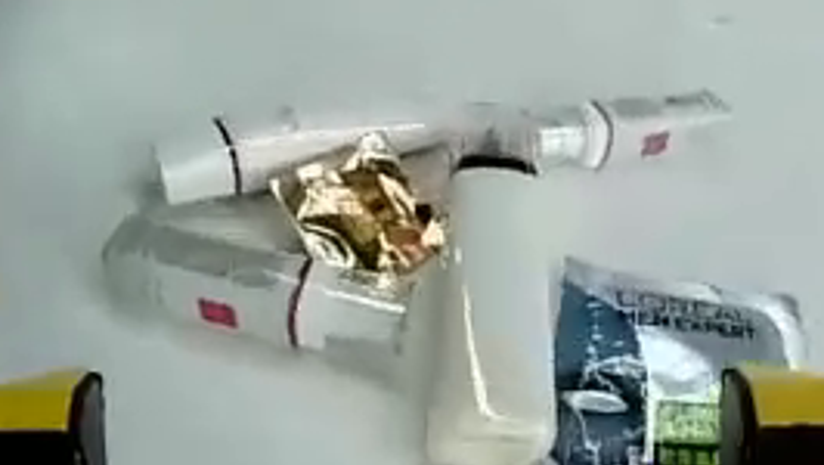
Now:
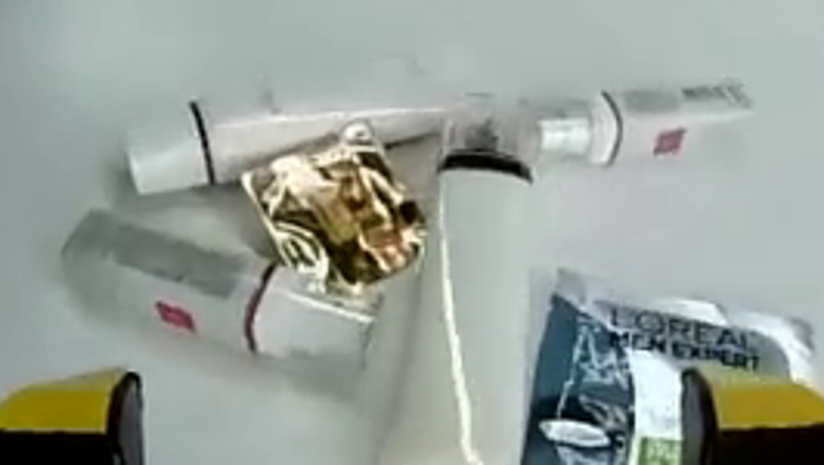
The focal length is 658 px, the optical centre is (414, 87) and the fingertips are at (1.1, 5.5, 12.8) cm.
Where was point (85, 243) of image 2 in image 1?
[125, 244]
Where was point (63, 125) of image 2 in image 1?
[79, 142]
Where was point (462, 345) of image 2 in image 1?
[490, 330]
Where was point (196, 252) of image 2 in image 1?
[235, 251]
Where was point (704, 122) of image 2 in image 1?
[687, 126]
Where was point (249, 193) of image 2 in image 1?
[277, 199]
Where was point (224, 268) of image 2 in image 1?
[263, 264]
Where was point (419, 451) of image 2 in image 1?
[460, 424]
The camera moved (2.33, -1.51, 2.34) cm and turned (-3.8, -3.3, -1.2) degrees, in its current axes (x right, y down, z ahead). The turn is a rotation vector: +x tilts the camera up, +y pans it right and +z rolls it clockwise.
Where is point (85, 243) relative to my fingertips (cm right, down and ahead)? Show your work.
In image 1: (125, 244)
Lens distortion: too large to triangulate
Estimated depth ≈ 22.0 cm
Right of the camera ≈ -12.4 cm
Down from the camera ≈ 5.8 cm
Offset = (right, down, depth) - fingertips = (-12.4, 5.8, 22.0) - (1.1, 5.5, 12.8) = (-13.5, 0.3, 9.2) cm
Would the fingertips close on that exact spot? no
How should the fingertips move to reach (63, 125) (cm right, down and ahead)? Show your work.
In image 1: (79, 142)
Lens distortion: too large to triangulate
Estimated depth ≈ 30.6 cm
Right of the camera ≈ -18.2 cm
Down from the camera ≈ 1.9 cm
Offset = (right, down, depth) - fingertips = (-18.2, 1.9, 30.6) - (1.1, 5.5, 12.8) = (-19.3, -3.6, 17.8) cm
Would the fingertips close on that exact spot? no
